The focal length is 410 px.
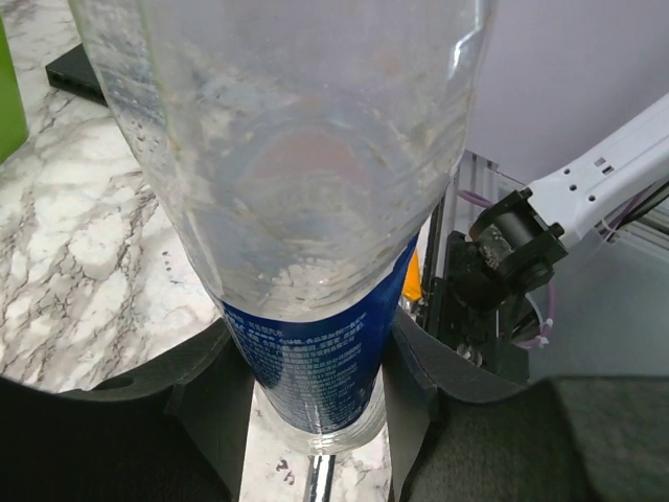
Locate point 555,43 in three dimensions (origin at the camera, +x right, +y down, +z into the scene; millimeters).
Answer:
(292, -286, 544)

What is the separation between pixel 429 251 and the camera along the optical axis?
21.15 inches

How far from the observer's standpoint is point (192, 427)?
7.8 centimetres

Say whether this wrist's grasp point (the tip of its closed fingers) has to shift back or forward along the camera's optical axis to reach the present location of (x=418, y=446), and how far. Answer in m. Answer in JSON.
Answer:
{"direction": "back", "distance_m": 0.071}

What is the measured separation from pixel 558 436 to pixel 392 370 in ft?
0.252

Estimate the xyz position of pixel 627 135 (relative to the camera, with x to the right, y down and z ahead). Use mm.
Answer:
(253, -105, 354)

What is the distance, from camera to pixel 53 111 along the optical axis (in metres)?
0.477

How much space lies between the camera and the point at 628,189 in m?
0.356

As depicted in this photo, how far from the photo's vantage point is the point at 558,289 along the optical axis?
569 mm

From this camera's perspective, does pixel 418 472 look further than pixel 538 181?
No

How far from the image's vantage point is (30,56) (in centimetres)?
52.0

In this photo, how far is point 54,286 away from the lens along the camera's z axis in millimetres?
357

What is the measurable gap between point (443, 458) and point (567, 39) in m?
0.640

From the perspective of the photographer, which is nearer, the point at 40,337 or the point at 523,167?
the point at 40,337

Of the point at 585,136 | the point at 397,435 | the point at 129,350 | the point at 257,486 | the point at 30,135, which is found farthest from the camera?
the point at 585,136

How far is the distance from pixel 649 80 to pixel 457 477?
0.679m

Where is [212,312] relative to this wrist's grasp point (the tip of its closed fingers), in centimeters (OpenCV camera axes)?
(-11.3, 3.5, 24.1)

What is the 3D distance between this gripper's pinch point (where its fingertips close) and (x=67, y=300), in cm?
30.7

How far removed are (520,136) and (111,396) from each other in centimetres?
71.5

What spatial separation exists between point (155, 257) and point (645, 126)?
18.23 inches

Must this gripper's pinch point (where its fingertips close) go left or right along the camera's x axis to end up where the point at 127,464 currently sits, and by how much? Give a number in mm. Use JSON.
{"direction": "left", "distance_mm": 24}

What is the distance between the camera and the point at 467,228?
0.591 meters

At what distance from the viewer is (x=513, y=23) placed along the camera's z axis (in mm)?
541

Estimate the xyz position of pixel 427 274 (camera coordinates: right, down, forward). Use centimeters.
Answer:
(11.0, 2.3, 50.8)

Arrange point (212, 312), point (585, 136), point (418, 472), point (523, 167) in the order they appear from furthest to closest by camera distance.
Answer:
point (523, 167) > point (585, 136) > point (212, 312) > point (418, 472)

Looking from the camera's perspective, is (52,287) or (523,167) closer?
(52,287)

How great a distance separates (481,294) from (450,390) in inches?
16.18
